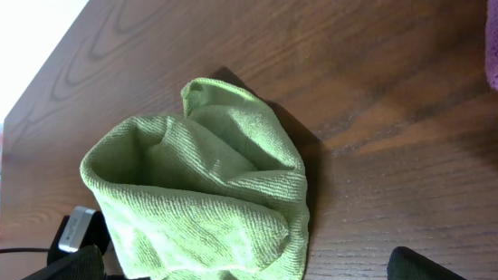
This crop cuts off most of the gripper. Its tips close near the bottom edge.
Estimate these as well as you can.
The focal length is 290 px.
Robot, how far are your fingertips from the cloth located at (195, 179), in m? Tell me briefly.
Approximately 0.100 meters.
